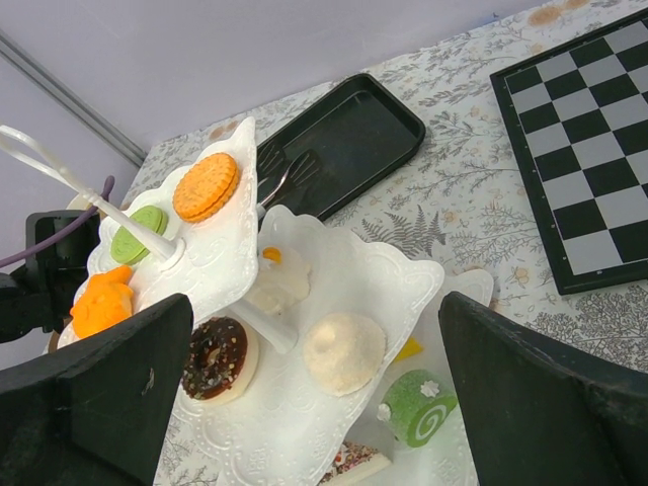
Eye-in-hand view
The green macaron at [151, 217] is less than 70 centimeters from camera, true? Yes.
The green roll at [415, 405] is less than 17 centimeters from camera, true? No.
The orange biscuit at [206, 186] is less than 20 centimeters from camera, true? No.
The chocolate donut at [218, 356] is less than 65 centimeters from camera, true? Yes.
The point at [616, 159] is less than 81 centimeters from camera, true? Yes.
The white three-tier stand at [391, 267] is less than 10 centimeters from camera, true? No.
